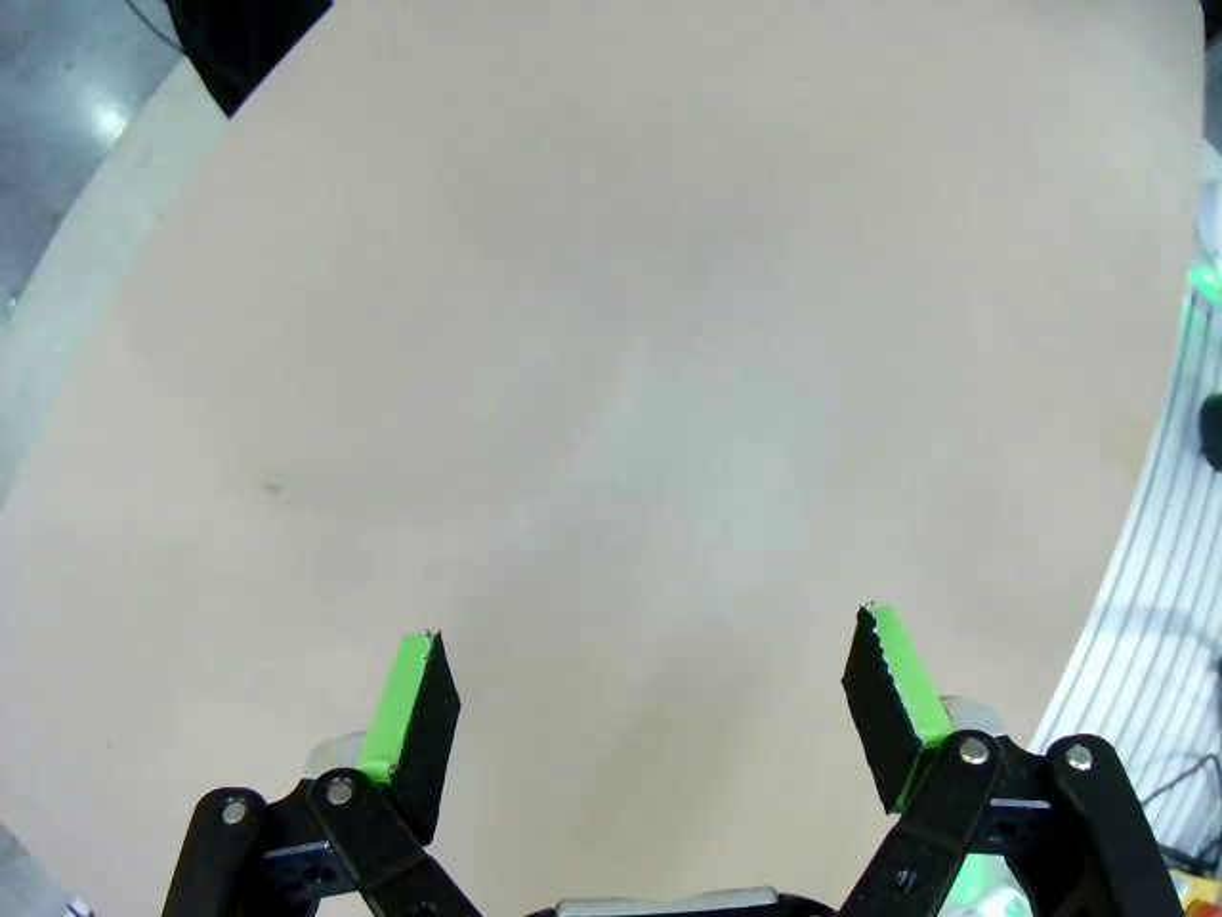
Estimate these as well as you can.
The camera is 33.3 centimetres above the tabletop.
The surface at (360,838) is 24.4 centimetres above the tabletop.
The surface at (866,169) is 0.0 centimetres above the tabletop.
